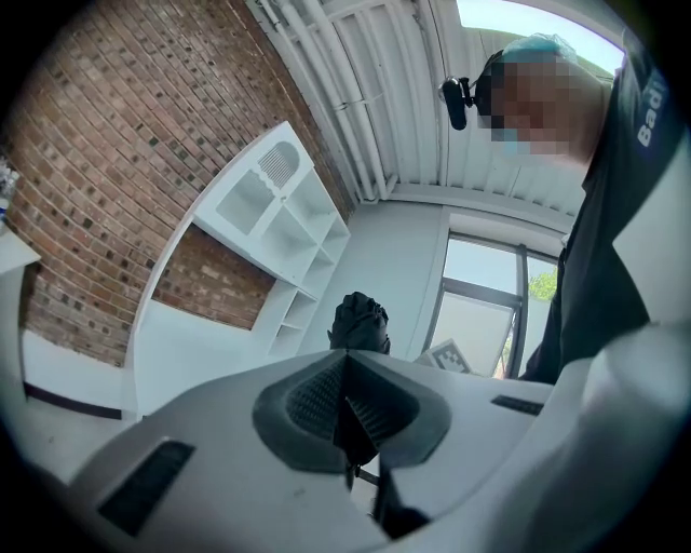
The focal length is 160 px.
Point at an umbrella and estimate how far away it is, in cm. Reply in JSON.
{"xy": [361, 322], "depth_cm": 22.3}
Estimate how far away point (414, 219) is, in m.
1.685
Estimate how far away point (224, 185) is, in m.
0.500
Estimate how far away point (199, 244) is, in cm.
69.2
